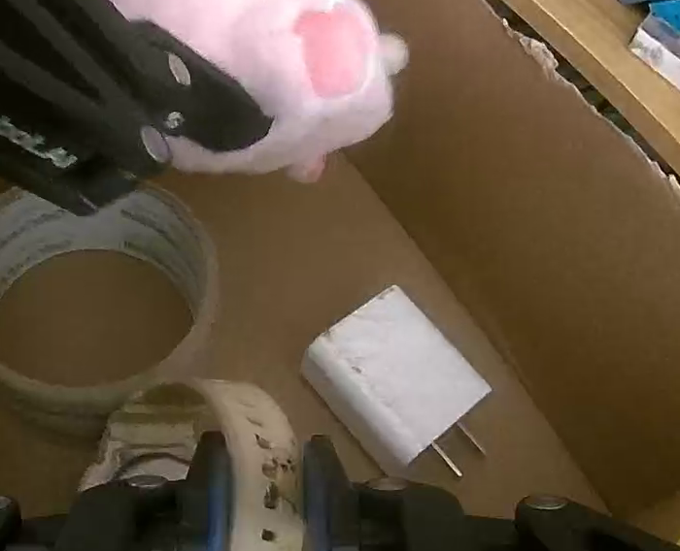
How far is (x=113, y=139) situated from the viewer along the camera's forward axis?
0.105 meters

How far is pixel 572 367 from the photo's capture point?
0.240 metres

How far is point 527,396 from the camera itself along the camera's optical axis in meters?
0.269

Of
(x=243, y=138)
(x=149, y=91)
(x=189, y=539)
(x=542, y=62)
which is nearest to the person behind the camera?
(x=189, y=539)

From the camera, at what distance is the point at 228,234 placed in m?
0.281

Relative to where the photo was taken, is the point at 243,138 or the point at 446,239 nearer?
the point at 243,138

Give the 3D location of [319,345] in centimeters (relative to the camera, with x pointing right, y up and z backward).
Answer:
(-0.7, -2.3, -23.6)

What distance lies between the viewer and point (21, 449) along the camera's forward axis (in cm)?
21.9

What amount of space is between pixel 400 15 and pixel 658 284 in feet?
0.414

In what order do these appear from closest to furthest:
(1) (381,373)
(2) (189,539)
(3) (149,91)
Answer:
(2) (189,539), (3) (149,91), (1) (381,373)

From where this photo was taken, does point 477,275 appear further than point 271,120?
Yes

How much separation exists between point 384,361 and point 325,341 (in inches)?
0.79

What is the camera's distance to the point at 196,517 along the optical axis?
9.4cm

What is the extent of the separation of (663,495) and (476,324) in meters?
0.099

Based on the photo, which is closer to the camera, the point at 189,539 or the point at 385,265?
the point at 189,539

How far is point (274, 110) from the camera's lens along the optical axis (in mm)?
165

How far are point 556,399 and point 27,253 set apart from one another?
0.199 meters

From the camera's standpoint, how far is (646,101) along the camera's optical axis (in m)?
0.333

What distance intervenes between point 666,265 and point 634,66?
0.644ft

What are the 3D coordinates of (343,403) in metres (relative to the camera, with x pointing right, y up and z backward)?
(0.001, -0.042, -0.236)

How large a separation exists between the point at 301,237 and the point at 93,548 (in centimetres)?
21.7

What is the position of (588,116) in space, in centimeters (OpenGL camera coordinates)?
(7.3, 4.6, -19.9)

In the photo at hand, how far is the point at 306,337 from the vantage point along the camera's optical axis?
264 millimetres
